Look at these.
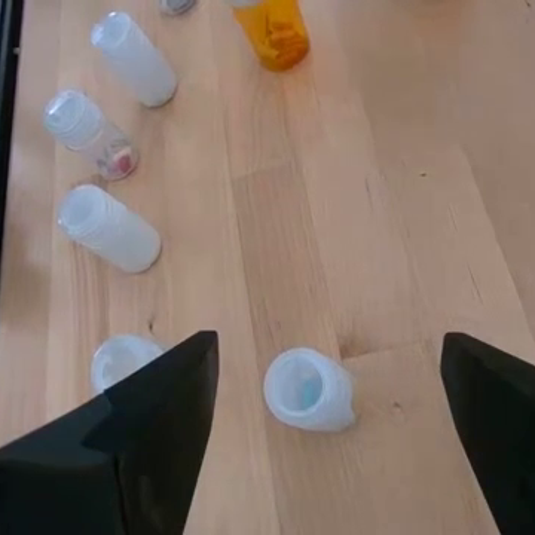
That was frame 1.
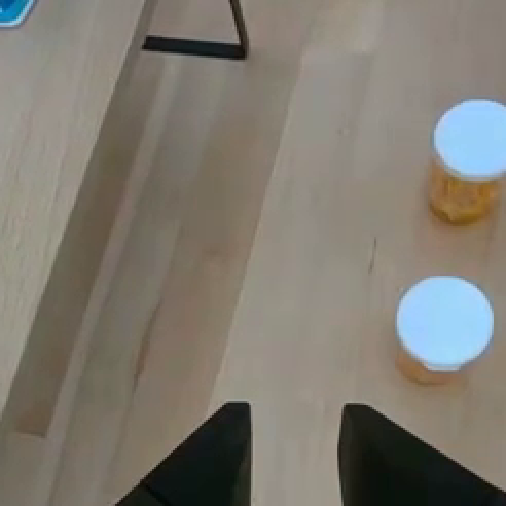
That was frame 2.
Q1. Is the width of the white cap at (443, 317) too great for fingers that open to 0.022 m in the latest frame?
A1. Yes

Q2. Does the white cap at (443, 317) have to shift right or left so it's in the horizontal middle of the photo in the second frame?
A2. Left

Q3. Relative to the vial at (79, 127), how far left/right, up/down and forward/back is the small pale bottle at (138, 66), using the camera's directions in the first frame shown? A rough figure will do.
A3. Right: 0.03 m, up: 0.05 m and forward: 0.03 m

